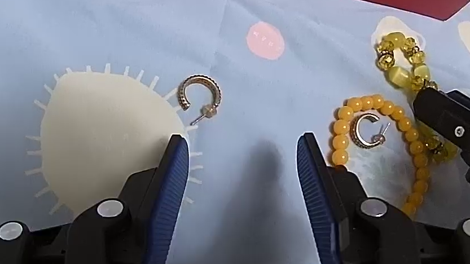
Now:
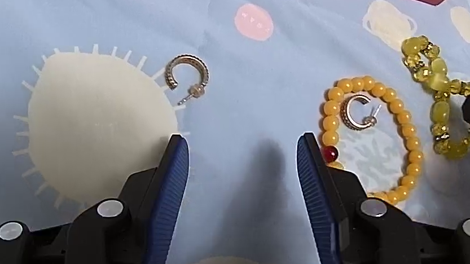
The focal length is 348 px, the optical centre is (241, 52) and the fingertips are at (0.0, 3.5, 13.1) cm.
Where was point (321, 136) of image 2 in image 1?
[331, 154]
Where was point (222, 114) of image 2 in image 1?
[232, 132]
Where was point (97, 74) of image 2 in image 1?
[110, 93]
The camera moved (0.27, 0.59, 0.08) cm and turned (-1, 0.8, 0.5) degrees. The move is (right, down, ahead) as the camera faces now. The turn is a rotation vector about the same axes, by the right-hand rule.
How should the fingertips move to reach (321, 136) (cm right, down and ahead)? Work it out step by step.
In image 1: (331, 154)
Lens distortion: too large to triangulate
Depth ≈ 14.9 cm
Right of the camera ≈ 3.6 cm
Down from the camera ≈ 3.7 cm
From the fingertips = (right, down, depth) − fingertips = (3.6, 3.7, 14.9) − (0.0, 3.5, 13.1) = (3.6, 0.2, 1.8) cm
Between the fingers? no
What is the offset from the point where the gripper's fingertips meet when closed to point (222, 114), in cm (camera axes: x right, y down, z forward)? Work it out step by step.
In image 1: (232, 132)
Lens distortion: too large to triangulate
Depth ≈ 14.0 cm
Right of the camera = (x − centre x) × depth / focal length = (222 − 241) × 14.0 / 348 = -0.8 cm
Down from the camera = (y − centre y) × depth / focal length = (114 − 52) × 14.0 / 348 = 2.5 cm
From the fingertips = (right, down, depth) − fingertips = (-0.8, 2.5, 14.0) − (0.0, 3.5, 13.1) = (-0.8, -1.0, 0.9) cm
Between the fingers? maybe
